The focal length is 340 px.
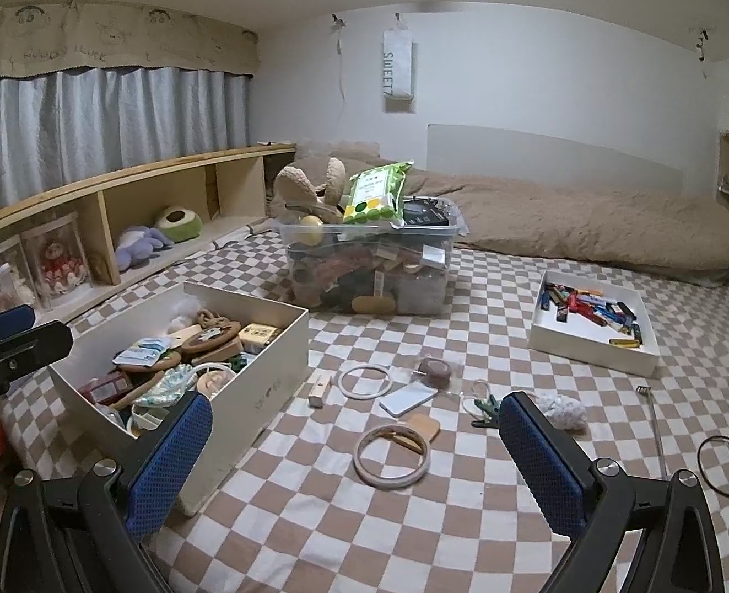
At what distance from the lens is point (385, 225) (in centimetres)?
59.5

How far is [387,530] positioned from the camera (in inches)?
10.88

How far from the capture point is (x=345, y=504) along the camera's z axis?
0.306m

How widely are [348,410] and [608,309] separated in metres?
0.643

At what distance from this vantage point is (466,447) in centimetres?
37.6

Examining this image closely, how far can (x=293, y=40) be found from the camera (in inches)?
48.65

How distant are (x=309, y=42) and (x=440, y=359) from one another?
4.887 ft

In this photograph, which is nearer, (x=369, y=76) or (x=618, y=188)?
(x=618, y=188)

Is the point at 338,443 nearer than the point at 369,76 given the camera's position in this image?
Yes

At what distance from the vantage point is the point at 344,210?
651 millimetres

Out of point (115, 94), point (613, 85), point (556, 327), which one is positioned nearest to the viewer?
point (556, 327)

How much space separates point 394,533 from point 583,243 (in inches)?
38.75

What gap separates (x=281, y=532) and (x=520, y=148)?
4.556ft

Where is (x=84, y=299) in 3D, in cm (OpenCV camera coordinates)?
(-68.0, 0.8, 62.1)

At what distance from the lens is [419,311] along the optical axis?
2.321 ft

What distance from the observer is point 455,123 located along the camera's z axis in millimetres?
1206

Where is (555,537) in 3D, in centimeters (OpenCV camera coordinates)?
(19.6, 24.3, 24.0)

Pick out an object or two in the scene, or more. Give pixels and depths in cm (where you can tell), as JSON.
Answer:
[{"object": "white phone", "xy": [408, 399], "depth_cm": 45.6}, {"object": "small white stick", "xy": [318, 390], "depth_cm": 45.9}, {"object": "white cardboard box", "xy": [265, 358], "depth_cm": 38.5}, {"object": "crumpled white ball", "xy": [564, 411], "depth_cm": 36.3}, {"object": "green clip", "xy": [485, 407], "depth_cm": 43.2}, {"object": "clear plastic bin", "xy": [370, 270]}]
